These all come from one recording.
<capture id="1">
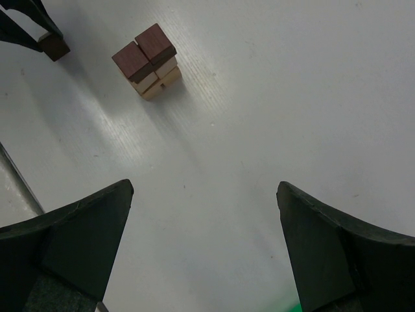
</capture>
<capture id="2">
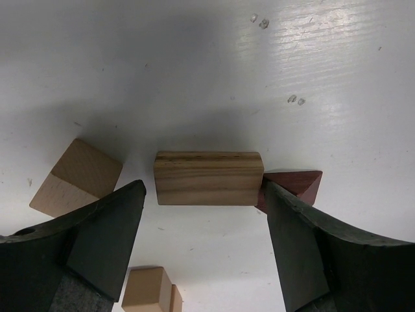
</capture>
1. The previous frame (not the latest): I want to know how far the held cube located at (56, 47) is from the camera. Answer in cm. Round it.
35 cm.
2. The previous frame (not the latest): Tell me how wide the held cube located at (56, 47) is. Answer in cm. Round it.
3 cm.
